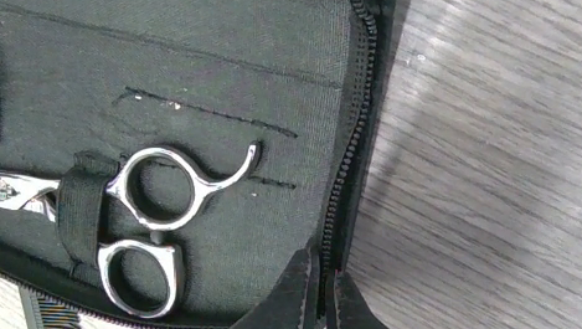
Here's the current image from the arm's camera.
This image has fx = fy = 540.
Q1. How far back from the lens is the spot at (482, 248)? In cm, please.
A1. About 13.5 centimeters.

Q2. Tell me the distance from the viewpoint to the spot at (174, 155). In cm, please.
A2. About 15.7 centimeters from the camera.

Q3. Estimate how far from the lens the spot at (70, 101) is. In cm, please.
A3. I'd say 17.2 centimeters.

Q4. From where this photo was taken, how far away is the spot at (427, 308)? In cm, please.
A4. I'd say 14.3 centimeters.

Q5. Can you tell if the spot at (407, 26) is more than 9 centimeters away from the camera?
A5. Yep

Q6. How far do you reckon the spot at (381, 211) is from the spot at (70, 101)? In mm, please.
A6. Estimated: 101 millimeters.

